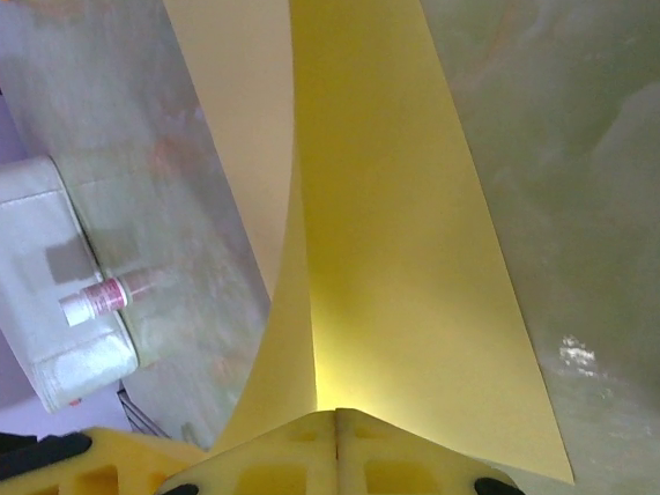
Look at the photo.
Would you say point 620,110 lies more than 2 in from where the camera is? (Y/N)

Y

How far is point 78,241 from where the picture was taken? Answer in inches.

Around 17.8 in

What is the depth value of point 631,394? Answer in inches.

Around 3.3 in

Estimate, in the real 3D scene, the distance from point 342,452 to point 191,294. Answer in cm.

Around 21.0 cm

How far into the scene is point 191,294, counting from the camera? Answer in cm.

Around 26.4 cm

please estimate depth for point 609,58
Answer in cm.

Around 7.0 cm

